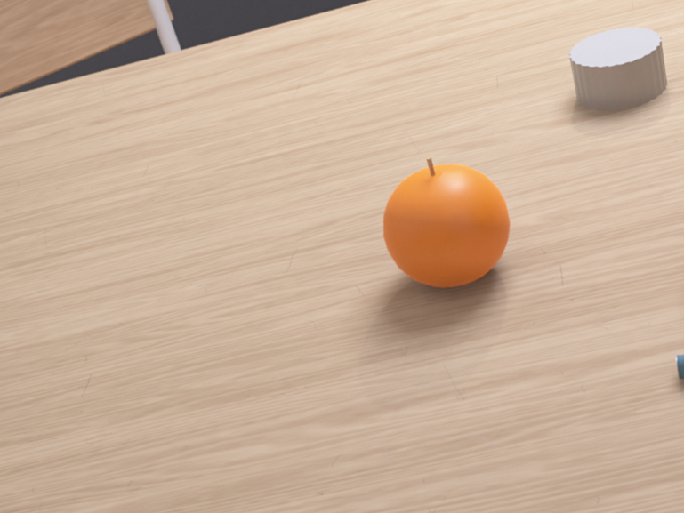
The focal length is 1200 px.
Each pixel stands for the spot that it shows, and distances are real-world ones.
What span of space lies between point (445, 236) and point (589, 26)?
35.1 centimetres

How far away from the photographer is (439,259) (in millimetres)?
606

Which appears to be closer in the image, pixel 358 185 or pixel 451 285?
pixel 451 285

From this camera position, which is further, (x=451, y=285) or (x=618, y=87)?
(x=618, y=87)

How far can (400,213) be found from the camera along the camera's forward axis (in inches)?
24.13

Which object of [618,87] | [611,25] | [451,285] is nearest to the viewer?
[451,285]

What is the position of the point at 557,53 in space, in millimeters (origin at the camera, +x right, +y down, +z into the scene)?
(153, -145, 859)

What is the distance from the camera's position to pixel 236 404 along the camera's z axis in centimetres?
60.1

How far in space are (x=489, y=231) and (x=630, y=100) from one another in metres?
0.20

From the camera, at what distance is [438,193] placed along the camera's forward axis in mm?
607

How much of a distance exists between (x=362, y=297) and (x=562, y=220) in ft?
0.39

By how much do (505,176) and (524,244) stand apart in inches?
3.23

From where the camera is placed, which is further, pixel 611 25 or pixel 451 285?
pixel 611 25

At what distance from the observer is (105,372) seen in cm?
65.8

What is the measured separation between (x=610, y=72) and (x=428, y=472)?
13.12 inches

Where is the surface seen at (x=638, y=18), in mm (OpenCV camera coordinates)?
(215, -173, 875)

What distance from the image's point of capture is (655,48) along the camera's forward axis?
29.50 inches

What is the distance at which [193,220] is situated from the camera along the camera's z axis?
2.581 feet

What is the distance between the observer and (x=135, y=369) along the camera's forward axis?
2.142ft

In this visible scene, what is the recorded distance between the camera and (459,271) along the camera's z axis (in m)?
0.61

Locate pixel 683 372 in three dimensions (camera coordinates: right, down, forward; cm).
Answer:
(14.8, 5.0, 52.3)

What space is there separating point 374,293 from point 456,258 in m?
0.07

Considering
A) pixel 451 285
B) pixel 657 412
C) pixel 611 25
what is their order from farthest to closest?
1. pixel 611 25
2. pixel 451 285
3. pixel 657 412
